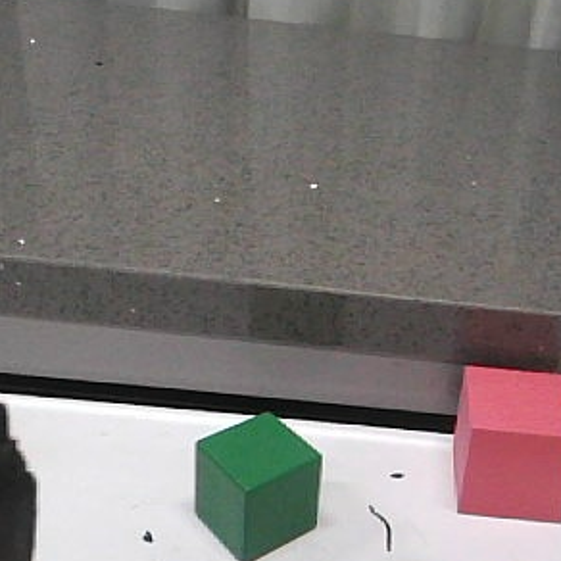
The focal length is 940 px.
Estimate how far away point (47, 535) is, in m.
0.486
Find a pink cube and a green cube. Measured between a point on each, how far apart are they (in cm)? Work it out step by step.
Pink cube: at (515, 427), depth: about 50.3 cm
Green cube: at (256, 467), depth: about 47.2 cm
Offset across the image: about 13.6 cm
Depth offset = 50.3 - 47.2 = 3.1 cm
Distance = sqrt(offset across the image^2 + depth offset^2) = sqrt(13.6^2 + 3.1^2) = 13.9 cm
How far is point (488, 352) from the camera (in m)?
0.561
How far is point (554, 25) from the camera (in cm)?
108.5
